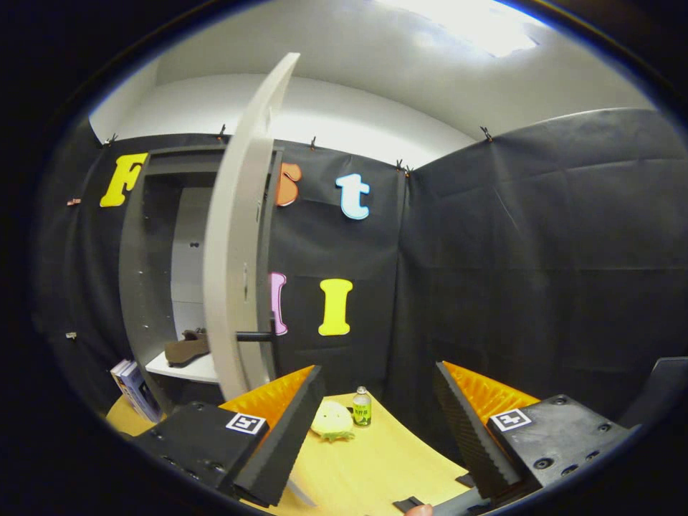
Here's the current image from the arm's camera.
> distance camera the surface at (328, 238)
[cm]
118.1 cm
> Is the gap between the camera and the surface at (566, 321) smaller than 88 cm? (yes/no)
Yes
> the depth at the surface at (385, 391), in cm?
127.0 cm
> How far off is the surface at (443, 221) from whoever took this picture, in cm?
101.4 cm
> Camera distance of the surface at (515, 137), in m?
0.601 m
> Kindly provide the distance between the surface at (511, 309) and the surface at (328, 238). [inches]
35.4 in
